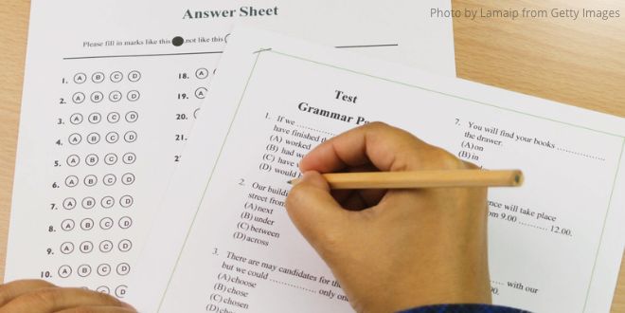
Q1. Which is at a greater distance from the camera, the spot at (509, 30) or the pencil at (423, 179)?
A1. The spot at (509, 30).

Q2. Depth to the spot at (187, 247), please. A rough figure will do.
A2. 0.48 m.

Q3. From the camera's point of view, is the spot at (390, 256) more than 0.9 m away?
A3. No.

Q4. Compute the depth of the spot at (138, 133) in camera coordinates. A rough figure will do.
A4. 0.51 m.

